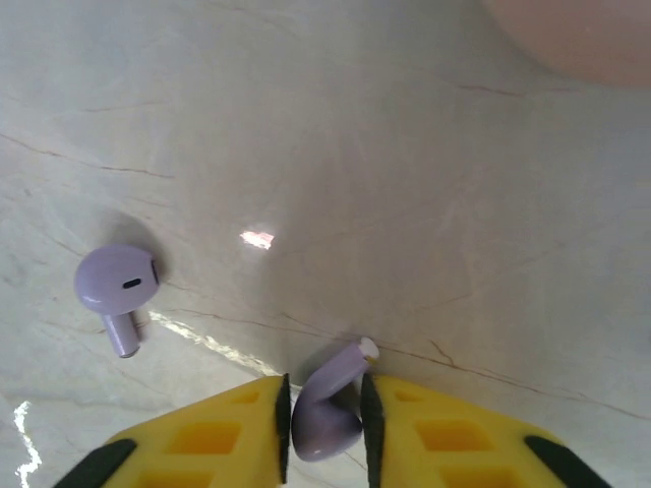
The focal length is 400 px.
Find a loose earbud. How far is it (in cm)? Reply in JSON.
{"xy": [116, 287], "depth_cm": 8.4}
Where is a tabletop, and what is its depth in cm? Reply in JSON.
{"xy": [427, 163], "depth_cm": 6.7}
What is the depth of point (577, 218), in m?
0.07
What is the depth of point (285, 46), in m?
0.07
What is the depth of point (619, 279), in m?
0.07
